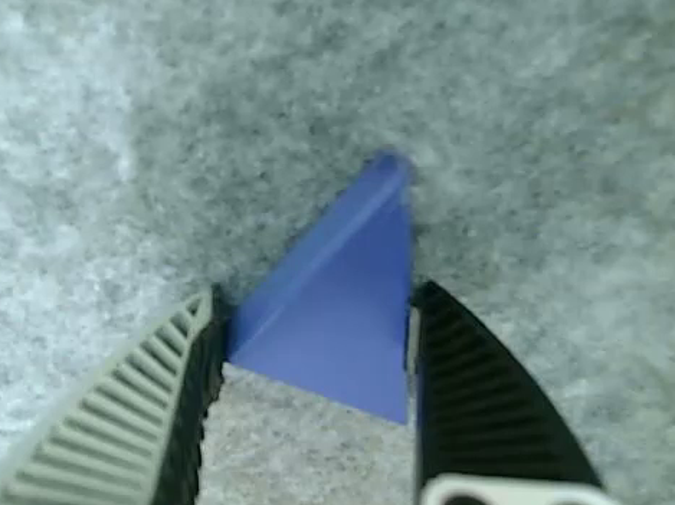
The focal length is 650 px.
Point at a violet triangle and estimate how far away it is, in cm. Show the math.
Location: (344, 274)
Opposite edges: (261, 284), (409, 288)
Size in the image = √((409 − 261)² + (288 − 284)²) = 148 px
Actual size ≈ 2.6 cm
Distance = focal length × actual size / size in the image = 650 × 2.6 / 148 = 11.4 cm
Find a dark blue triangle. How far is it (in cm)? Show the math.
Location: (338, 311)
Opposite edges: (261, 284), (409, 288)
Size in the image = √((409 − 261)² + (288 − 284)²) = 148 px
Actual size ≈ 2.6 cm
Distance = focal length × actual size / size in the image = 650 × 2.6 / 148 = 11.4 cm
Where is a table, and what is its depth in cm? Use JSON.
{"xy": [58, 52], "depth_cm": 8.7}
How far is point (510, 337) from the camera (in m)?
0.131
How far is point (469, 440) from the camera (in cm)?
8.7
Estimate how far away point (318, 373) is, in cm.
12.1
